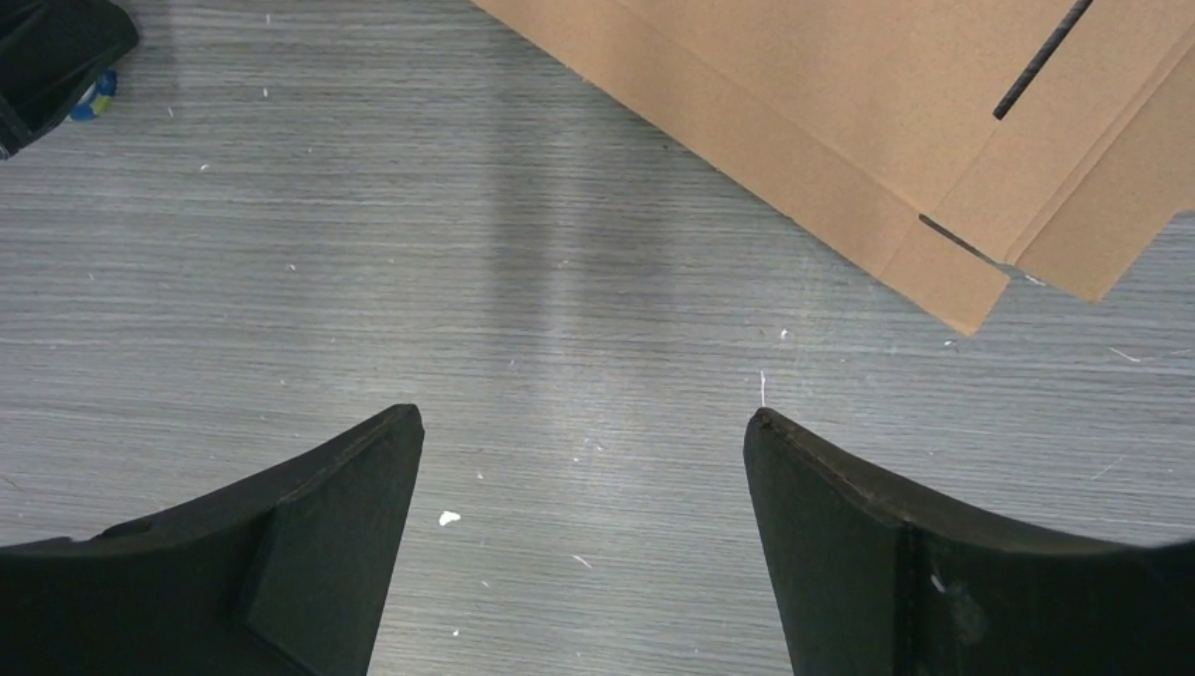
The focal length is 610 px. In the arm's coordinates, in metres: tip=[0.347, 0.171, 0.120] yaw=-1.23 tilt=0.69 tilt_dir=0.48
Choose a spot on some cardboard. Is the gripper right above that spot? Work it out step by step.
Cardboard: at (832, 97)
Where the gripper would land: (611, 338)
Error right in the picture ~ 0.080 m
Error up in the picture ~ 0.091 m
Picture right, in the arm's axes = (cos(yaw), sin(yaw)) = (cos(-1.23), sin(-1.23)) = (0.334, -0.942)
Picture up, in the arm's axes = (-sin(yaw), cos(yaw)) = (0.942, 0.334)
Move = error right * picture right + error up * picture up = 0.080 * (0.334, -0.942) + 0.091 * (0.942, 0.334) = (0.112, -0.045) m
New position = tip + move = (0.347, 0.171) + (0.112, -0.045) = (0.459, 0.126) m
Length of the move = sqrt(0.112**2 + (-0.045)**2) = 0.121 m
Lined up (within 0.02 m)? 0.121 >= 0.02, so no
